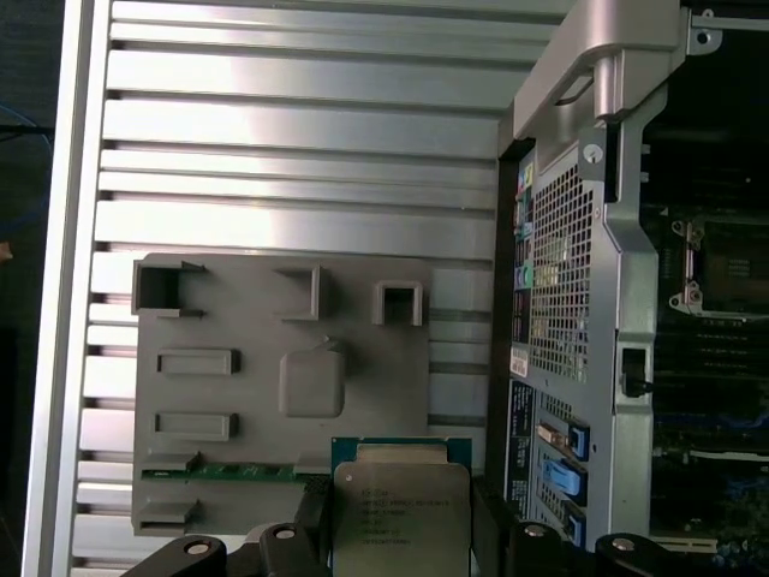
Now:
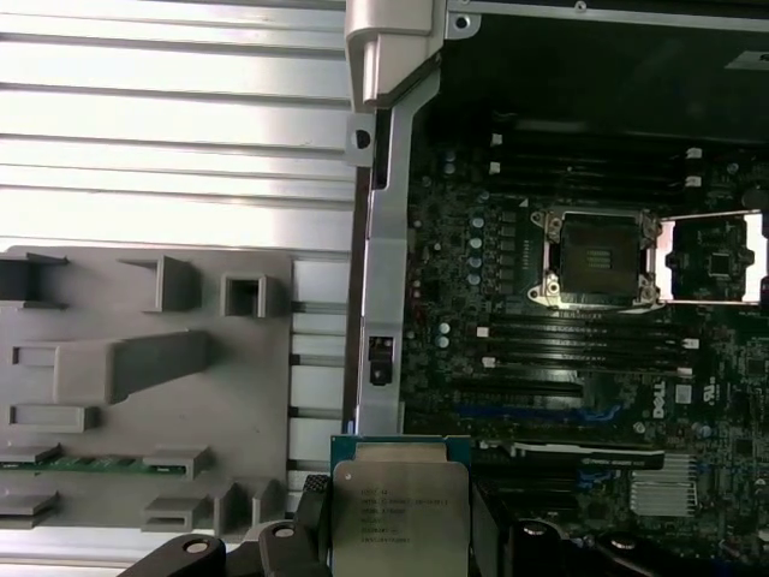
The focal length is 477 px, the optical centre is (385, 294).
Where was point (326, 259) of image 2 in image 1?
[462, 266]
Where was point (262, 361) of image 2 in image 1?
[402, 368]
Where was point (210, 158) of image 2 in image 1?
[346, 165]
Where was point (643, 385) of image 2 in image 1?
out of view
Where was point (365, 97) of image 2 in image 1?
[600, 112]
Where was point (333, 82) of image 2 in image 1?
[467, 90]
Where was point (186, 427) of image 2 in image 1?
[327, 435]
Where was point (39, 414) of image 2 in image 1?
[183, 422]
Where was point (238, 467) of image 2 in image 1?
hidden
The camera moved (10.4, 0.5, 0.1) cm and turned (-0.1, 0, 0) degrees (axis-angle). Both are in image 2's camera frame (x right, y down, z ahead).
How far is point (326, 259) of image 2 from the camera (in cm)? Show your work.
In image 1: (462, 266)
Lens distortion: small
With the camera's turn undone = (462, 266) rotated by (0.1, 0, 0) degrees = (462, 265)
Shift in x = 462 - 326 = 136 px
Pixels from centre = 462 - 385 = 77 px
Depth = (focal length * move right - pixels from centre * move ahead) / shift = (477 * 10.4 - 77 * 0.1) / 136 = (4960.8 - 7.7) / 136 = 4953.1 / 136 = 36.4 cm
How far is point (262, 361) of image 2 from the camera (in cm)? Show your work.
In image 1: (402, 368)
Lens distortion: small
With the camera's turn undone = (402, 368) rotated by (0.1, 0, 0) degrees = (402, 367)
Shift in x = 402 - 262 = 140 px
Pixels from centre = 402 - 385 = 17 px
Depth = (focal length * move right - pixels from centre * move ahead) / shift = (477 * 10.4 - 17 * 0.1) / 140 = (4960.8 - 1.7) / 140 = 4959.1 / 140 = 35.4 cm
